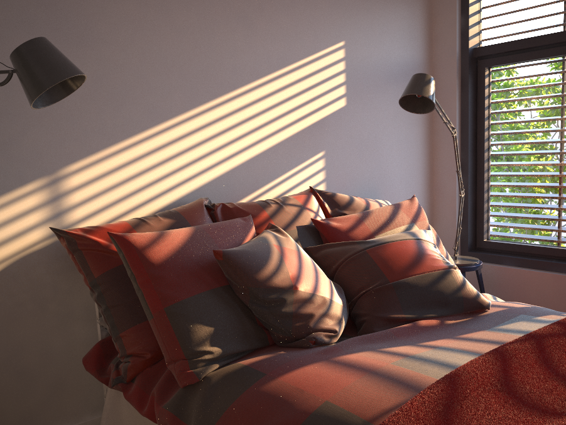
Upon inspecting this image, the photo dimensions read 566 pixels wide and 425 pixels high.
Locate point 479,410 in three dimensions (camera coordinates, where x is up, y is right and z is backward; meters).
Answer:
(-0.49, 0.49, -1.36)

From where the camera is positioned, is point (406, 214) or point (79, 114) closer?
point (79, 114)

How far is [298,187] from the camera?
3.20 m

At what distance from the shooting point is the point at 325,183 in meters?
3.34

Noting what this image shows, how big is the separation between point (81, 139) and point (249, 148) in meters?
0.90

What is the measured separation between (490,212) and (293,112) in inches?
66.0

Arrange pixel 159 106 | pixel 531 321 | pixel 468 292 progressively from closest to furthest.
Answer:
pixel 531 321, pixel 468 292, pixel 159 106

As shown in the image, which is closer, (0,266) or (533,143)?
(0,266)

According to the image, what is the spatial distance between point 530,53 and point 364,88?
1.07 metres

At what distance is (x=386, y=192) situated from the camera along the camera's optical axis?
3697 millimetres

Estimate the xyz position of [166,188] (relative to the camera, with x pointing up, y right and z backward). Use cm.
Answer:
(11, -56, -266)

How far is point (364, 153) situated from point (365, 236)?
0.96 metres

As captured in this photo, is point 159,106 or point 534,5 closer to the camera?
point 159,106

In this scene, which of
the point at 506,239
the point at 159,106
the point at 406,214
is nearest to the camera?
the point at 159,106

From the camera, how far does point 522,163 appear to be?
12.1ft

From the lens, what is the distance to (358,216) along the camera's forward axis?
280cm

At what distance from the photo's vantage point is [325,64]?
3.28m

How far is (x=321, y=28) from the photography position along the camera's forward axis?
3249 mm

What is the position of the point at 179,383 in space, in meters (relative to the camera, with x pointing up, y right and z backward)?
(-0.58, -0.35, -1.87)

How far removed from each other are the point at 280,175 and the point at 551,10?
1.98 meters

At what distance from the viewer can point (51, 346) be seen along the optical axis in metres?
2.35

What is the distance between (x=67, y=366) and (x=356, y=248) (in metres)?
1.37

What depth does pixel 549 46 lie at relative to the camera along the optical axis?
3.47m
